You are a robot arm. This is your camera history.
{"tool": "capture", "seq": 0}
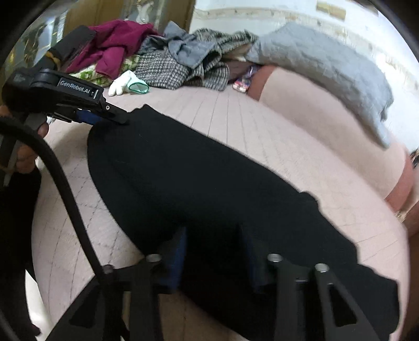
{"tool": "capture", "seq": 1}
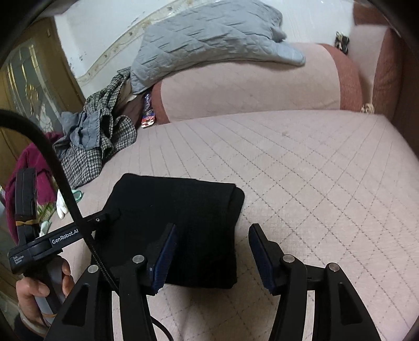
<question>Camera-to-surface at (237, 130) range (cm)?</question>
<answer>36.7 centimetres</answer>
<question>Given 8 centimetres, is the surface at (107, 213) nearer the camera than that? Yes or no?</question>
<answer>no</answer>
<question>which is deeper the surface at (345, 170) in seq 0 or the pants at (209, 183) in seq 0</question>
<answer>the surface at (345, 170) in seq 0</answer>
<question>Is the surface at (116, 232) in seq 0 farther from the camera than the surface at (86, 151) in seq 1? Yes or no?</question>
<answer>no</answer>
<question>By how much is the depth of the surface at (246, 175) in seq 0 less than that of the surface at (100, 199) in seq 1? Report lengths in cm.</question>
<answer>16.6 centimetres</answer>
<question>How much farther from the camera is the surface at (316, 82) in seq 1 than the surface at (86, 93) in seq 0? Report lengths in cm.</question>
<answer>21.2 centimetres</answer>
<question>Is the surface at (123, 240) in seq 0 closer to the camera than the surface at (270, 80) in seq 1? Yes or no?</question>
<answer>yes</answer>
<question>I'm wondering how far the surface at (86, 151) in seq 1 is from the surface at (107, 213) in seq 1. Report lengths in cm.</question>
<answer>42.3 centimetres</answer>
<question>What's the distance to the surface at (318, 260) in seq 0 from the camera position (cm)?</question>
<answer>12.1 centimetres</answer>
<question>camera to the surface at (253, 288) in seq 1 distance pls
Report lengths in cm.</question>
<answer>14.0 centimetres</answer>
